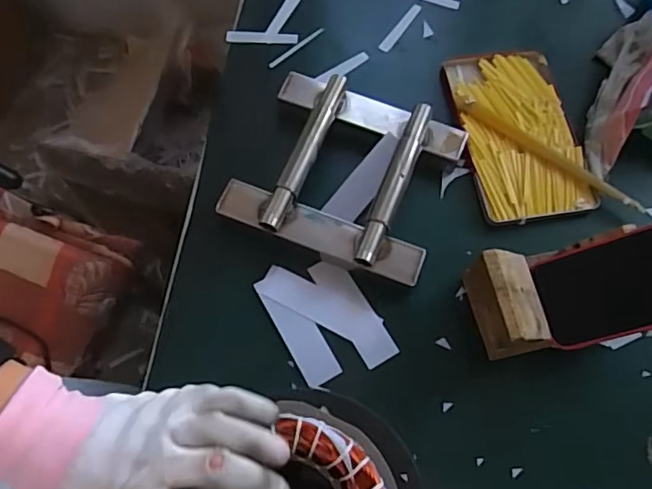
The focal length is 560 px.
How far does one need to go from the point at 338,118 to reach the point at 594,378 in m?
0.341

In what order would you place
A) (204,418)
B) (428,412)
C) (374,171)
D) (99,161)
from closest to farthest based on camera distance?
1. (204,418)
2. (428,412)
3. (374,171)
4. (99,161)

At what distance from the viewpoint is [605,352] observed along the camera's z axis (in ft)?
1.665

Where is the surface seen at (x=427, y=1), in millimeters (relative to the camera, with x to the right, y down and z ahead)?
(120, -286, 660)

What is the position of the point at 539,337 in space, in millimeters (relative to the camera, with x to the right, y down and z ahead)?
(178, 77, 468)

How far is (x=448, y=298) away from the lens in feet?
1.719

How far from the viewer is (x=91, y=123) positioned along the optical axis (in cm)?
139.4

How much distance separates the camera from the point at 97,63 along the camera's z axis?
1.461 metres

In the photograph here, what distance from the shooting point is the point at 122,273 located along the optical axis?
75.8 centimetres

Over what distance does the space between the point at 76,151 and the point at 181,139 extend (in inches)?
13.42

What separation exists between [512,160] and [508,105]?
0.212 feet

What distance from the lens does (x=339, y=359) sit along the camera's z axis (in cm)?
50.3

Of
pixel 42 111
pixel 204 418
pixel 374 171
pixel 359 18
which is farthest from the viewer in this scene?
pixel 42 111

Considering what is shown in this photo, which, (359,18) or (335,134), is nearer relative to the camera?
(335,134)

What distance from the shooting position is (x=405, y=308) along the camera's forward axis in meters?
0.520

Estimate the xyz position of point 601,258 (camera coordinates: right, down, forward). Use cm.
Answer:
(33.5, 1.7, 68.2)

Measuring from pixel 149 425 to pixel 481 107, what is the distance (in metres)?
0.452

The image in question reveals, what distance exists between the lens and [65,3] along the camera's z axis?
4.569 ft

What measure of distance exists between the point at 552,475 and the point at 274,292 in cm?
28.3

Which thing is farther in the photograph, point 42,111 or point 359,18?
point 42,111

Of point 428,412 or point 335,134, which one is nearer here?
point 428,412

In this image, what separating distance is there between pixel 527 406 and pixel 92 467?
0.357 meters

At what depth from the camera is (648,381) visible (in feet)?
1.635
